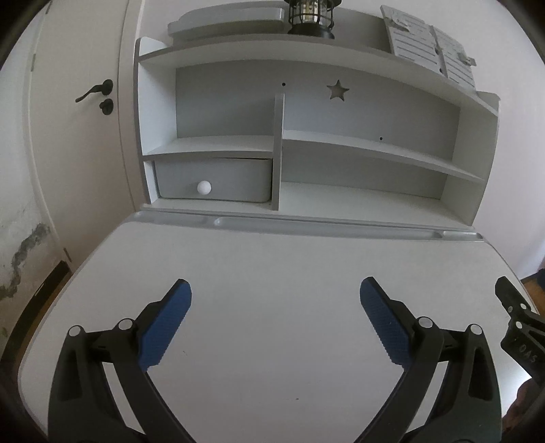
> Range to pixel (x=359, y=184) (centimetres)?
47.8cm
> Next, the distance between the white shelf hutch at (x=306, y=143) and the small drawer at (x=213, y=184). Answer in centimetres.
17.7cm
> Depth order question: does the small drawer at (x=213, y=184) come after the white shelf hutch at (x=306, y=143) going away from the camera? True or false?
True
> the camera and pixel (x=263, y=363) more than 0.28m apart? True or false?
False
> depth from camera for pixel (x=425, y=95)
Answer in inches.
13.3in
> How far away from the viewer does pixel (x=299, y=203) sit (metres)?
0.396m
